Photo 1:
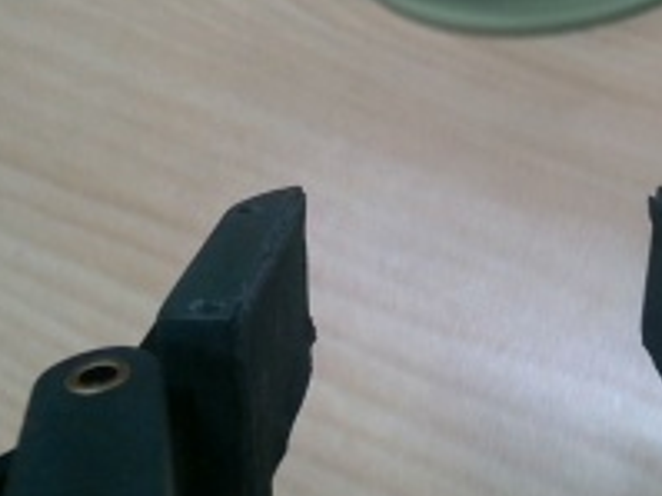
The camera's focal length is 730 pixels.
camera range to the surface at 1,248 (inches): 9.8
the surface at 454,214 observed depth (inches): 7.4
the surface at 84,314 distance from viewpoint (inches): 8.7
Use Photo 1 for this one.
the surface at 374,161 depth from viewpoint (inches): 8.1
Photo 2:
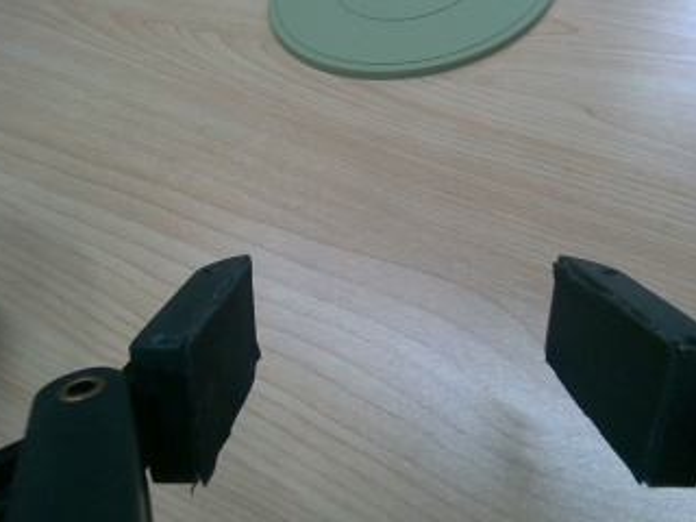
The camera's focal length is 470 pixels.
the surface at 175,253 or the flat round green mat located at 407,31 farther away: flat round green mat located at 407,31
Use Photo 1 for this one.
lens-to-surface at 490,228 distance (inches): 7.2
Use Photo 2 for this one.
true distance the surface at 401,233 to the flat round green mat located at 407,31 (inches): 4.7
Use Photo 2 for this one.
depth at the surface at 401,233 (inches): 7.2
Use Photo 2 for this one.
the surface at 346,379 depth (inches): 6.2
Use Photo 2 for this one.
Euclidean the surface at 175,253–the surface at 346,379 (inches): 3.7
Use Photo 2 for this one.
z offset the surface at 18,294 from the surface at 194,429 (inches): 5.3
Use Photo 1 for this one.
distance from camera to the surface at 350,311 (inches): 7.4
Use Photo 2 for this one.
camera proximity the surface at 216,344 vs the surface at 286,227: surface at 216,344
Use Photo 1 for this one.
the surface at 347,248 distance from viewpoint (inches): 7.7
